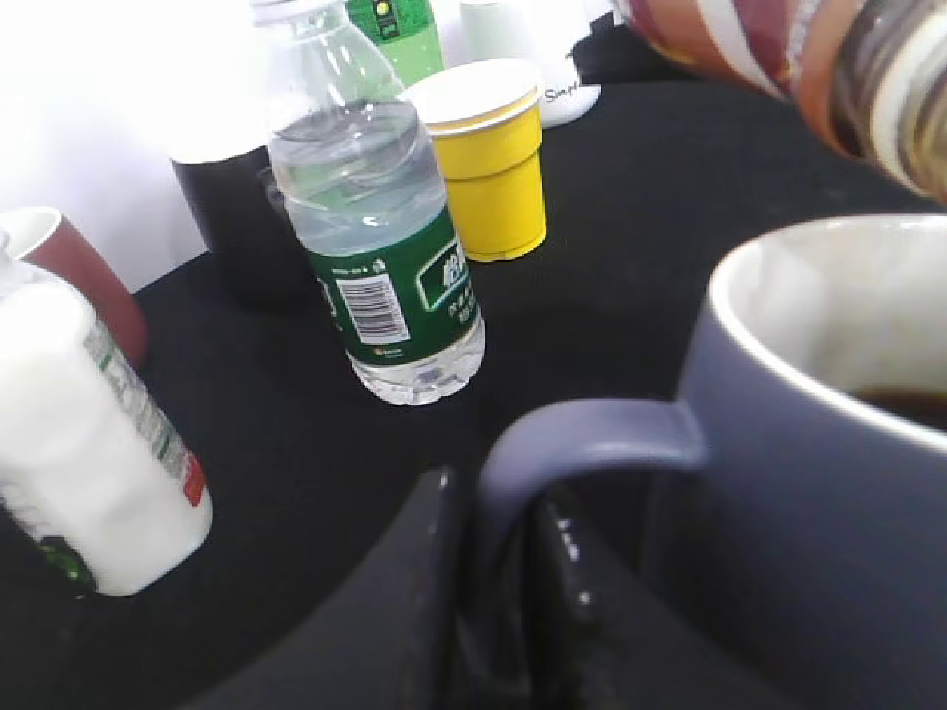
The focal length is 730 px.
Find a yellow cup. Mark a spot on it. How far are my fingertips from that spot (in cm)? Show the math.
Where the fingertips would meet: pixel (490, 545), depth ≈ 12.0 cm
Yellow cup: pixel (487, 156), depth ≈ 34.1 cm
Ahead = object depth - fingertip depth = 34.1 - 12.0 = 22.1 cm
Right of the fingertips ≈ 0.4 cm
Down from the fingertips ≈ -11.7 cm
Straight-line distance = √(ahead² + right² + down²) = √(22.1² + 0.4² + (-11.7)²) = 25.0 cm
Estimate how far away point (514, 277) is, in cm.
36.1
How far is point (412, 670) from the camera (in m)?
0.066
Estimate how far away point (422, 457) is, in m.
0.275
